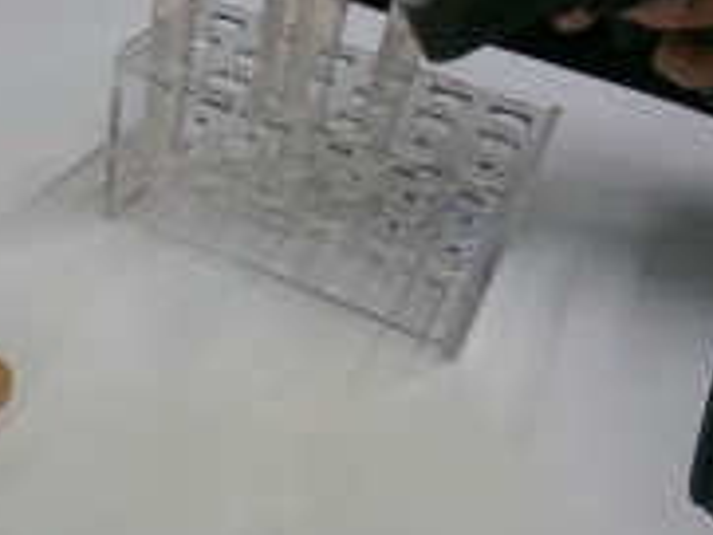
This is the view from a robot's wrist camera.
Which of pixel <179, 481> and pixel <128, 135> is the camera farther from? Pixel <128, 135>.
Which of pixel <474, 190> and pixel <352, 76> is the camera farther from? Pixel <352, 76>.
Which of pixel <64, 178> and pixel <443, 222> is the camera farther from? Pixel <64, 178>.
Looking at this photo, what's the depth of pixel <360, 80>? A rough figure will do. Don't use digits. Thirty-four centimetres.
